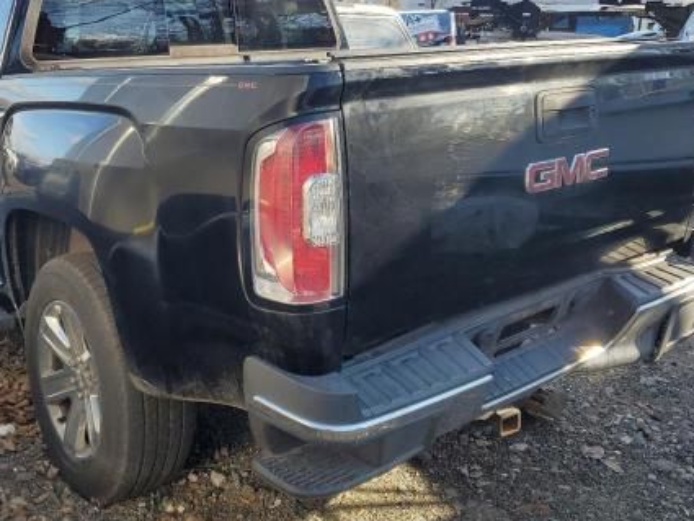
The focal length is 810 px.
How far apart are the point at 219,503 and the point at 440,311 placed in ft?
3.99

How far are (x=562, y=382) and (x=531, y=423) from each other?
463mm

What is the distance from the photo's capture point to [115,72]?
2.56m

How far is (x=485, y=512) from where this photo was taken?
3046 millimetres

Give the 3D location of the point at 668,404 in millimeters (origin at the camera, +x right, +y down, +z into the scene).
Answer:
(1484, 662, 3843)

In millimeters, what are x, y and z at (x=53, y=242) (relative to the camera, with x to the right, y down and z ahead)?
(-1164, -71, 3173)

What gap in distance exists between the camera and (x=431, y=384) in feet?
7.32

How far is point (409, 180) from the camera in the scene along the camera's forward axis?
88.7 inches

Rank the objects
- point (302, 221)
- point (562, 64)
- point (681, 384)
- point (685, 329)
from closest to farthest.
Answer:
point (302, 221) < point (562, 64) < point (685, 329) < point (681, 384)

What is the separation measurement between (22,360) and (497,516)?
2611mm

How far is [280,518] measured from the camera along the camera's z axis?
2965 millimetres

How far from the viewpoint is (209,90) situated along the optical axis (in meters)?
2.17

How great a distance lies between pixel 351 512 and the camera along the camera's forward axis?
301 cm

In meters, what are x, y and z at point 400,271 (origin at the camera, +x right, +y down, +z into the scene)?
(0.15, 0.03, 2.30)

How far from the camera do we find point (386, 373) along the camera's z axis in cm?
225

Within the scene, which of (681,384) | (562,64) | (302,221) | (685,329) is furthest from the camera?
(681,384)

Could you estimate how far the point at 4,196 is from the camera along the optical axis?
315cm

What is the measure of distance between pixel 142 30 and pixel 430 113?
1.96 meters

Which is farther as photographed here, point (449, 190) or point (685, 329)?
point (685, 329)

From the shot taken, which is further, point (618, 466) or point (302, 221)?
point (618, 466)

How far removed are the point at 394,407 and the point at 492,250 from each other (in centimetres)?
67

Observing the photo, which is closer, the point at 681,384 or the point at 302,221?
the point at 302,221

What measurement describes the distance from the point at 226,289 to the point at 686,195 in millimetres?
1958
